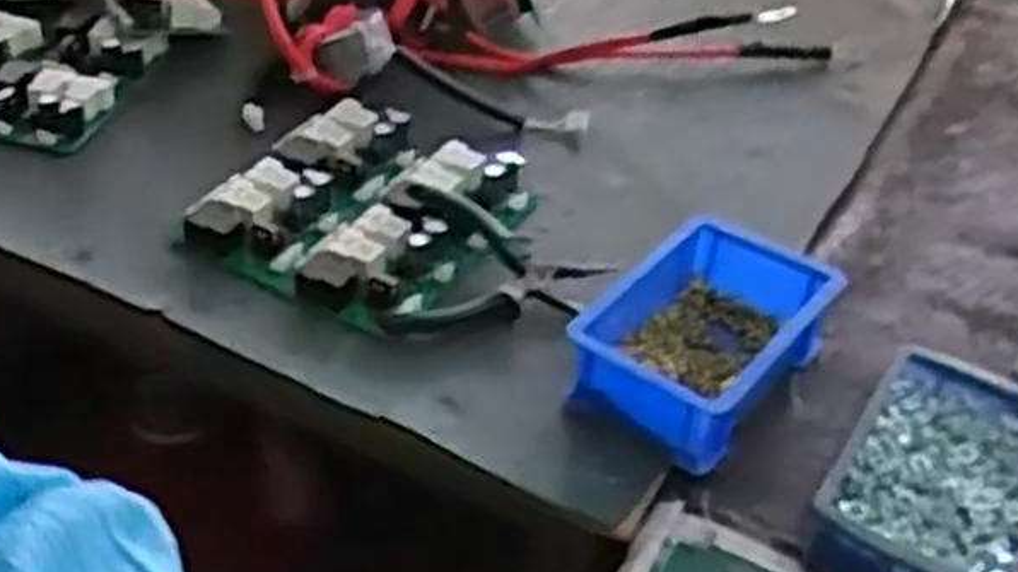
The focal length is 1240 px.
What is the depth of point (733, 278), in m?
0.682
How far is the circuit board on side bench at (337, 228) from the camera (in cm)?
83.2
